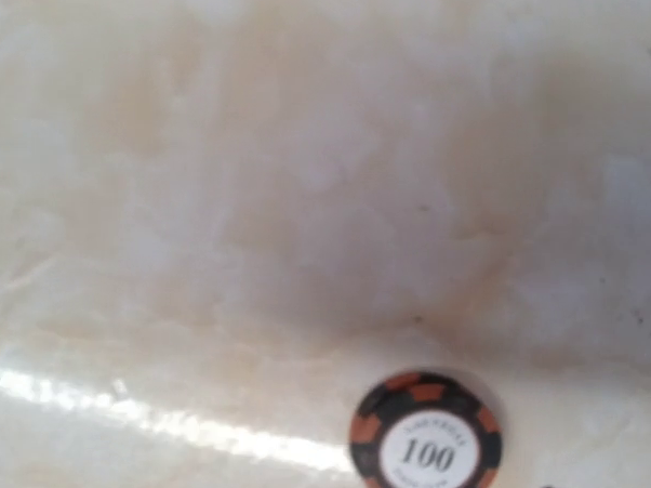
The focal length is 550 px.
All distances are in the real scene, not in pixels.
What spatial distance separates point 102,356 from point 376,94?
110 millimetres

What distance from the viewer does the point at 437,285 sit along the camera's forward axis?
0.481 ft

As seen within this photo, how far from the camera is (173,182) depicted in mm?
150

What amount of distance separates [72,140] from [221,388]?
84 millimetres

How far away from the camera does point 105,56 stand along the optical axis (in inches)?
5.82

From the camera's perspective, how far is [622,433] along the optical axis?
147 millimetres

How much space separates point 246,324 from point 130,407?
4.6 cm

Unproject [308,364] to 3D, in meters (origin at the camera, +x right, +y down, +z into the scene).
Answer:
(-0.005, 0.033, 0.152)

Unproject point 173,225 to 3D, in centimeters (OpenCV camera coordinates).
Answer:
(-4.2, -0.5, 15.1)

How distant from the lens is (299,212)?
148 millimetres

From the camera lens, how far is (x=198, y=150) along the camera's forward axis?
148 millimetres

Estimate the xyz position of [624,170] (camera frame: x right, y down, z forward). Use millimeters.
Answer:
(82, -20, 140)

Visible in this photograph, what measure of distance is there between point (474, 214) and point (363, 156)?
33 mm

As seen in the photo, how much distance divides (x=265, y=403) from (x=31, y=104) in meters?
0.112

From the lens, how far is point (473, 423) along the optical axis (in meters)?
0.145

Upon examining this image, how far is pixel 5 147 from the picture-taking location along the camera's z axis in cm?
15.3

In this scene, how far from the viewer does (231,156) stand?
14.8cm

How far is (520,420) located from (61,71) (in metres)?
0.167
